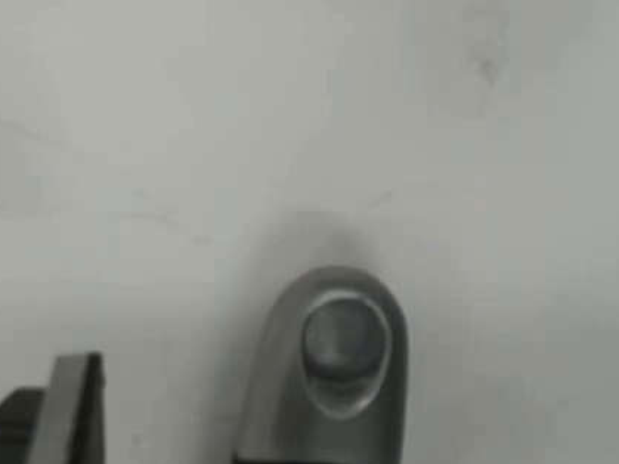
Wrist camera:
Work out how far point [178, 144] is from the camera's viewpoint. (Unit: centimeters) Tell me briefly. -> It's roughly 18.2 centimetres from the lens.
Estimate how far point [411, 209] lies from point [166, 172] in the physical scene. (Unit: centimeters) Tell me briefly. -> The distance is about 4.3 centimetres.
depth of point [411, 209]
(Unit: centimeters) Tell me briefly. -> Estimated at 19.3 centimetres.
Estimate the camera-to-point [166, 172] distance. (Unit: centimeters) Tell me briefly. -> Depth: 18.3 centimetres.
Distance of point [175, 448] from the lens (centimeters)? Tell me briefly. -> Roughly 19.3 centimetres from the viewpoint.
